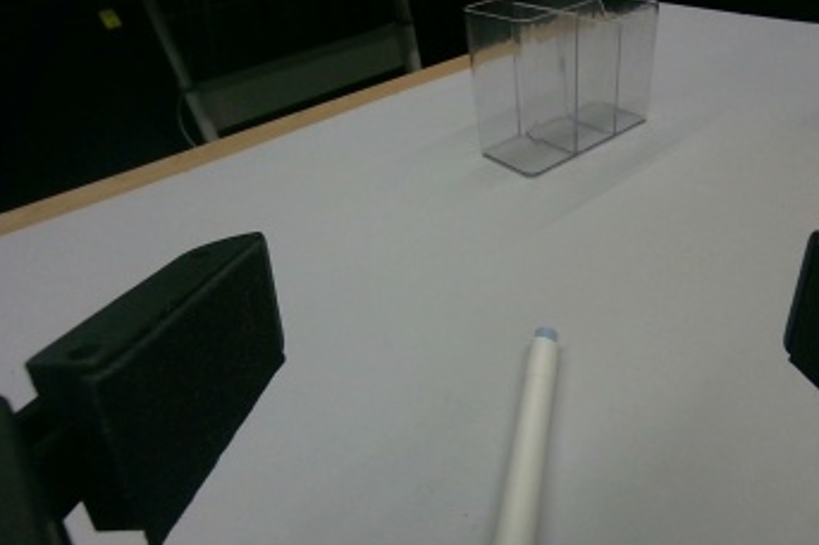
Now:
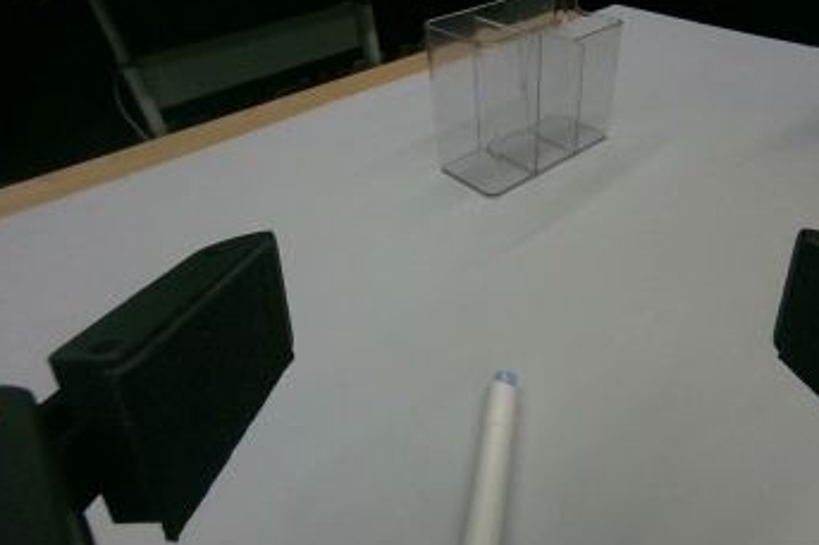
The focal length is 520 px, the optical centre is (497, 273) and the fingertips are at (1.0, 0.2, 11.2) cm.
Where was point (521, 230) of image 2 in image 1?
[560, 207]
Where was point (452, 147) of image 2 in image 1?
[492, 133]
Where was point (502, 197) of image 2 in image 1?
[541, 177]
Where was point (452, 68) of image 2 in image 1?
[492, 61]
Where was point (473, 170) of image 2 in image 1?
[513, 153]
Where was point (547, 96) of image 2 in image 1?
[585, 84]
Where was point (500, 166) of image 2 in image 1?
[539, 148]
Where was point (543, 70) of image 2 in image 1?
[580, 52]
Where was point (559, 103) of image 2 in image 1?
[598, 91]
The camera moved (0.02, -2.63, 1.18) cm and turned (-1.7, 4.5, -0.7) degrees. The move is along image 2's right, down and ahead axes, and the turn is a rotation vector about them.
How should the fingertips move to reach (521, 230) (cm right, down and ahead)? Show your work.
In image 1: (560, 207)
Lens distortion: small
Without the rotation = (560, 207) rotated by (1.7, -4.5, 0.7) degrees = (520, 192)
Parallax in y = 192 - 230 = -38 px
Pixels from centre = 192 - 273 = -81 px
Depth = (focal length · move down - pixels from centre · move ahead) / parallax = (520 · (-2.63) - (-81) · 1.18) / (-38) = (-1367.6 - (-95.58)) / (-38) = -1272.02 / (-38) = 33.5 cm
Right of the camera = (x - centre x) · depth / focal length = (521 - 497) · 33.5 / 520 = 1.5 cm
Down from the camera = (y - centre y) · depth / focal length = (230 - 273) · 33.5 / 520 = -2.8 cm
Offset = (right, down, depth) - fingertips = (1.5, -2.8, 33.5) - (1.0, 0.2, 11.2) = (0.5, -3.0, 22.3) cm
Between the fingers? no
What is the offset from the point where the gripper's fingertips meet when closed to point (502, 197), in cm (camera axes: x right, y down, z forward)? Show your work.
In image 1: (541, 177)
Lens distortion: small
Without the rotation = (541, 177) rotated by (1.7, -4.5, 0.7) degrees = (501, 162)
Parallax in y = 162 - 197 = -35 px
Pixels from centre = 162 - 273 = -111 px
Depth = (focal length · move down - pixels from centre · move ahead) / parallax = (520 · (-2.63) - (-111) · 1.18) / (-35) = (-1367.6 - (-130.98)) / (-35) = -1236.62 / (-35) = 35.3 cm
Right of the camera = (x - centre x) · depth / focal length = (502 - 497) · 35.3 / 520 = 0.3 cm
Down from the camera = (y - centre y) · depth / focal length = (197 - 273) · 35.3 / 520 = -5.2 cm
Offset = (right, down, depth) - fingertips = (0.3, -5.2, 35.3) - (1.0, 0.2, 11.2) = (-0.7, -5.4, 24.1) cm
Between the fingers? no
